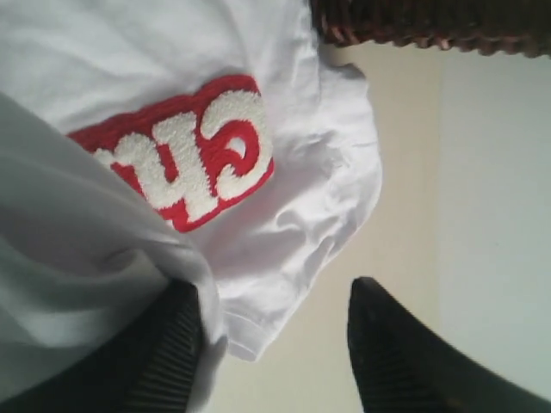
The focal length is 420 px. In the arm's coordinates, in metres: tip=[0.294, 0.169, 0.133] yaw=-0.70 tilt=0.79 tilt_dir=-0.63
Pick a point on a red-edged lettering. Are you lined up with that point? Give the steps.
Red-edged lettering: pixel (190, 156)
Spot straight below the gripper: (73, 193)
Gap right in the image ≈ 0.065 m
Gap up in the image ≈ 0.011 m
Image right, in the arm's axes = (cos(yaw), sin(yaw)) = (cos(-0.70), sin(-0.70)) = (0.765, -0.644)
Image up, in the arm's axes = (-sin(yaw), cos(yaw)) = (0.644, 0.765)
Move = gap right × image right + gap up × image up = 0.065 × (0.765, -0.644) + 0.011 × (0.644, 0.765) = (0.057, -0.033) m
New position = tip + move = (0.294, 0.169) + (0.057, -0.033) = (0.351, 0.136) m
Distance to move = √(0.057² + (-0.033)²) = 0.066 m
Lined up (within 0.02 m)? 0.066 ≥ 0.02, so no
